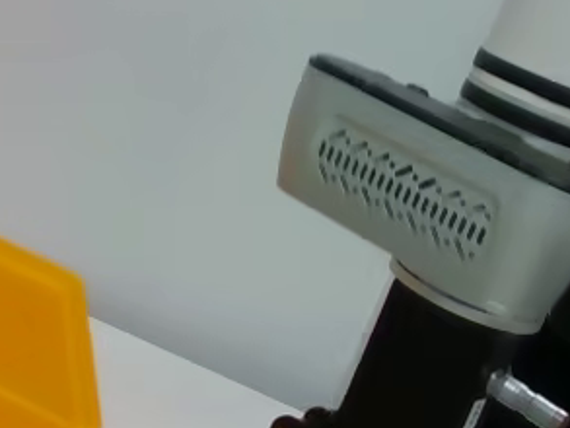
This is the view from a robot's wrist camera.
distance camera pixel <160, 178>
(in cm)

Roughly 85.6 centimeters from the viewpoint.

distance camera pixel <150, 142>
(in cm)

Roughly 85.1 centimeters from the viewpoint.

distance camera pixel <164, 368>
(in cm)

Roughly 81.0 centimeters from the viewpoint.

